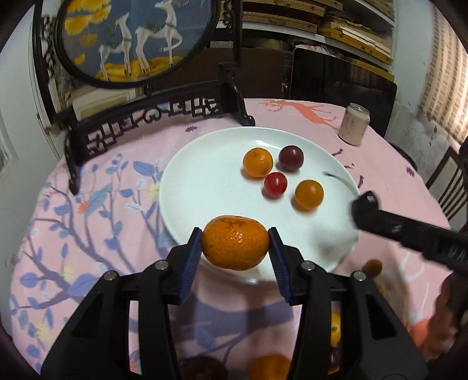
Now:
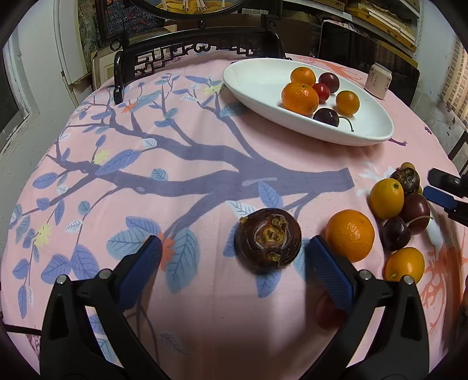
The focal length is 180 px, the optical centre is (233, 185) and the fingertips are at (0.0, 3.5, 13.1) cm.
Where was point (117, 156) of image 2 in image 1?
[80, 279]
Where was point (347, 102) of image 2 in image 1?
[308, 196]
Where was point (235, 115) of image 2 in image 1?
[171, 247]
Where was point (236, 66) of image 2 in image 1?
[179, 157]
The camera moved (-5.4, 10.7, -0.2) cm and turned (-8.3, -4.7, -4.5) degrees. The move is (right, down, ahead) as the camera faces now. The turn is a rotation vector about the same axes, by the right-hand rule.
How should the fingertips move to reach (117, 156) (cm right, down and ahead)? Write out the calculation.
In image 1: (80, 279)
Lens distortion: too large to triangulate
Estimated depth ≈ 16.3 cm
Right of the camera ≈ -12.5 cm
Down from the camera ≈ -3.1 cm
Offset = (right, down, depth) - fingertips = (-12.5, -3.1, 16.3) - (0.0, 3.5, 13.1) = (-12.5, -6.6, 3.2) cm
If I closed now, would that point be between the fingertips? no
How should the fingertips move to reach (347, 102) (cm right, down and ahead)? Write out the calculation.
In image 1: (308, 196)
Lens distortion: too large to triangulate
Estimated depth ≈ 19.0 cm
Right of the camera ≈ 15.4 cm
Down from the camera ≈ -11.3 cm
Offset = (right, down, depth) - fingertips = (15.4, -11.3, 19.0) - (0.0, 3.5, 13.1) = (15.4, -14.8, 5.9) cm
If I closed now, would that point be between the fingertips? no
